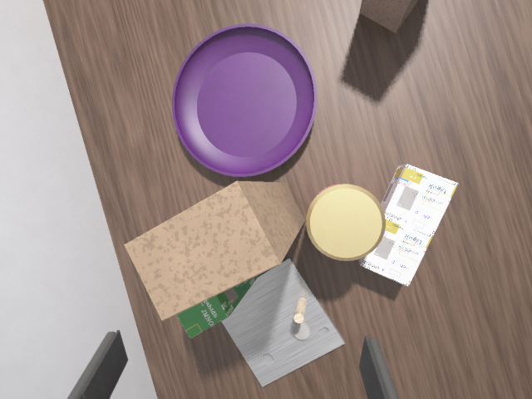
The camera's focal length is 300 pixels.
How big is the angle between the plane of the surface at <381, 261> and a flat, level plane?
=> 0 degrees
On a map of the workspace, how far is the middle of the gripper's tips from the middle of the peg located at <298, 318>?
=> 4.0 inches
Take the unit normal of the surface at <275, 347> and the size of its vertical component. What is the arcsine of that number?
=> 90 degrees
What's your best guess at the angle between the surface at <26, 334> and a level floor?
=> 90 degrees
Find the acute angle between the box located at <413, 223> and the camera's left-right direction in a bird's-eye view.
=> 68 degrees
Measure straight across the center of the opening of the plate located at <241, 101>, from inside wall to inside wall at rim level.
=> 7.3 inches
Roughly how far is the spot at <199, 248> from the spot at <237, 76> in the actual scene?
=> 11.4 inches
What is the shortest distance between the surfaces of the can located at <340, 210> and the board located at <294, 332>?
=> 2.0 inches
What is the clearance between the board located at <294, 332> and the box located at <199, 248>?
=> 1.3 inches
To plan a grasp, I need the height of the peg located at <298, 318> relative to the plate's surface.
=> 2.0 inches
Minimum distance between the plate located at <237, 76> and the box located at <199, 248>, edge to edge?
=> 0.8 inches
